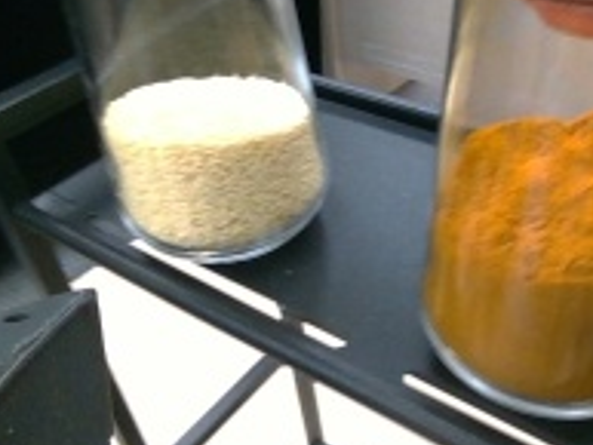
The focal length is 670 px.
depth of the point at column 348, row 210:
21.1cm.
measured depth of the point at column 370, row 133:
24.6cm.
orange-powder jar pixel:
column 591, row 237
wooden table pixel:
Wooden table not visible.
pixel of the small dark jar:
Not found.
